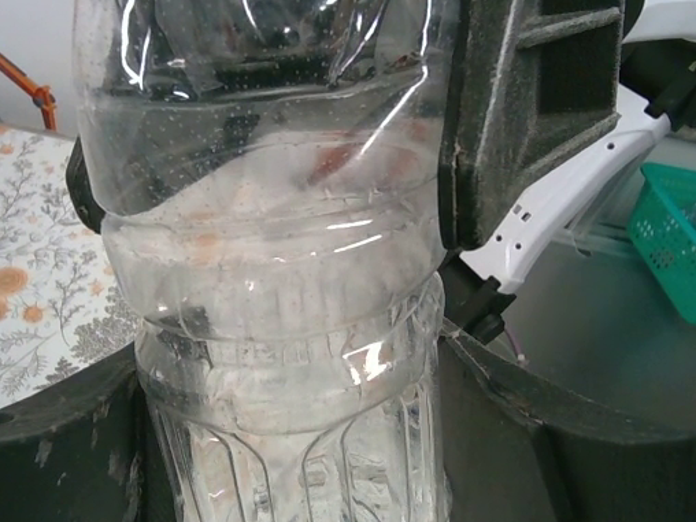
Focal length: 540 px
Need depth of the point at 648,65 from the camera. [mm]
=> 432
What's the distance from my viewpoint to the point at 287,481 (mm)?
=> 87
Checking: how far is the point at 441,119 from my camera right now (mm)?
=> 75
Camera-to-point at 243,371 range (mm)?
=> 77
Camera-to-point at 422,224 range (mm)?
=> 78
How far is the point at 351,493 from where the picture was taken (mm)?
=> 93
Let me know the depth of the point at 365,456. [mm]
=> 91
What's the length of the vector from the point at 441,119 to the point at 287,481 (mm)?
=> 61
